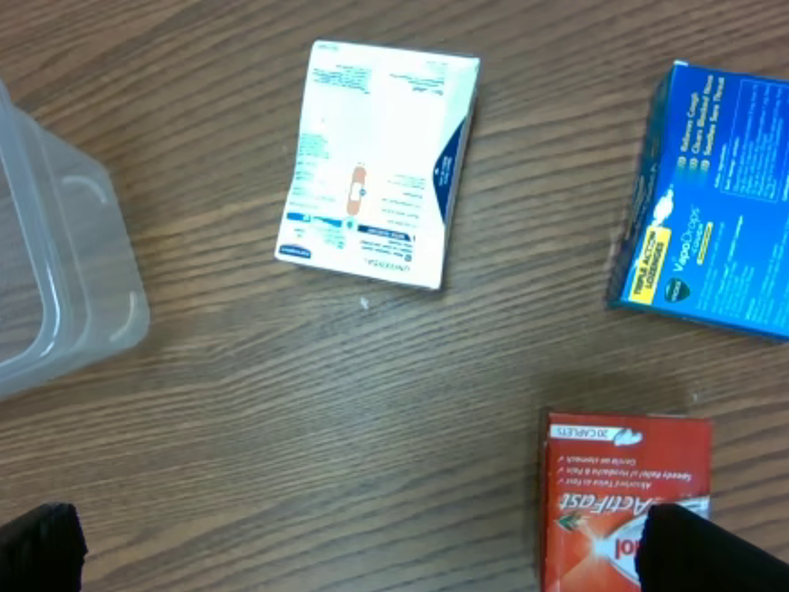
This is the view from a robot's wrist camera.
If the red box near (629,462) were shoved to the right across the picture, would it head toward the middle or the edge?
the edge
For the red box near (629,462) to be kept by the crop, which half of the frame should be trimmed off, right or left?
left
